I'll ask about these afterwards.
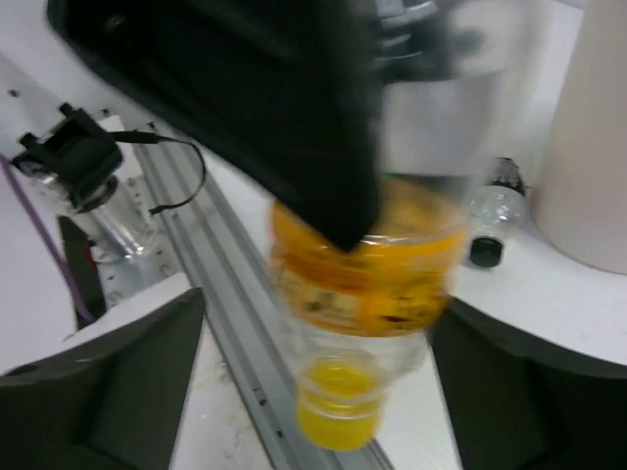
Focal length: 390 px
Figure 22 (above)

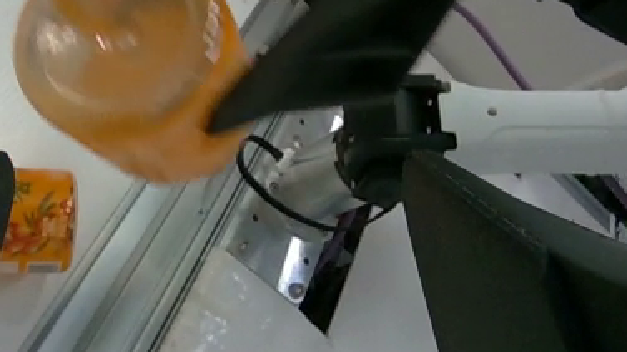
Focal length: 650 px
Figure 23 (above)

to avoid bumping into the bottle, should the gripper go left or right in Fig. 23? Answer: Right.
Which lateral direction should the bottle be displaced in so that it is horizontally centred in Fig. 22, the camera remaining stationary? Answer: Left.
